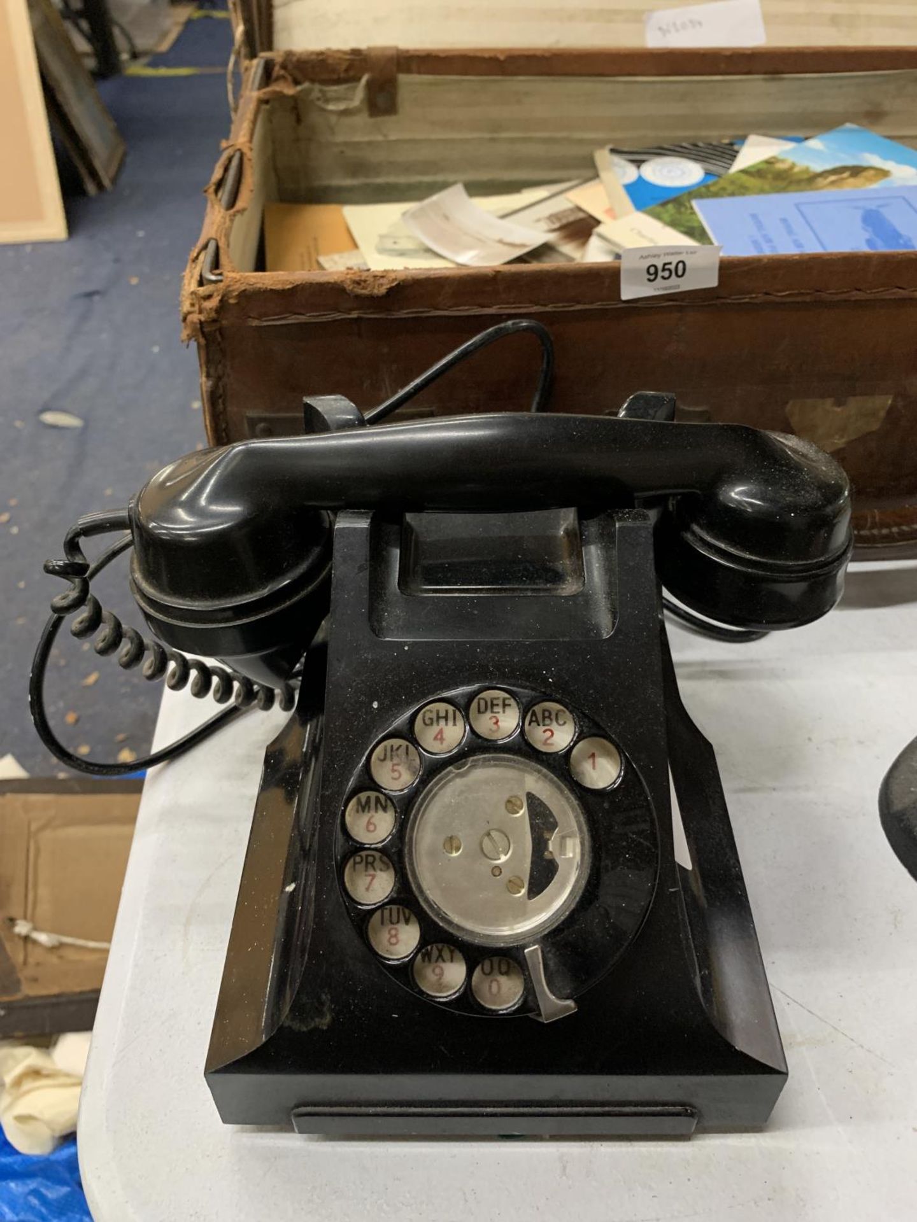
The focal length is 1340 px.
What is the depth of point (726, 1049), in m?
0.359
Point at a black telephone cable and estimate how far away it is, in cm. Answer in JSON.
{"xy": [131, 654], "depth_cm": 44.2}
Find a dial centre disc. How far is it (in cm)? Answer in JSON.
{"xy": [497, 849], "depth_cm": 36.3}
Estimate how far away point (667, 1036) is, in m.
0.359
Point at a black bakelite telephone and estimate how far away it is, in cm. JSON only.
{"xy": [477, 754], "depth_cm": 36.7}
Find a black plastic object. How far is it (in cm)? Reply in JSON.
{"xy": [503, 462], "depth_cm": 37.9}
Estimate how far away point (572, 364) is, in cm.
51.5
